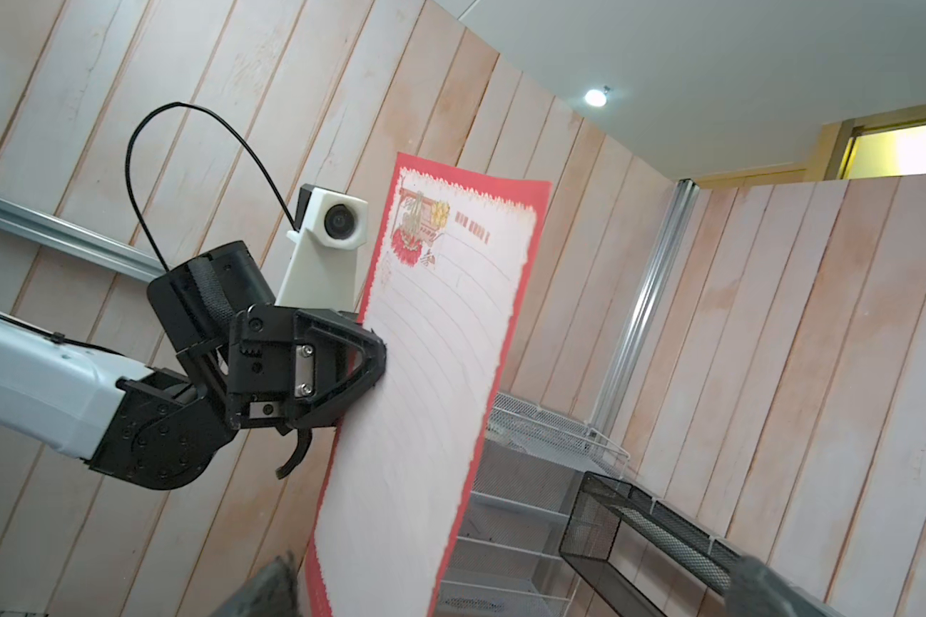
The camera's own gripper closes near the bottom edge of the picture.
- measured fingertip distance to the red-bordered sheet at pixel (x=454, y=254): 13 centimeters
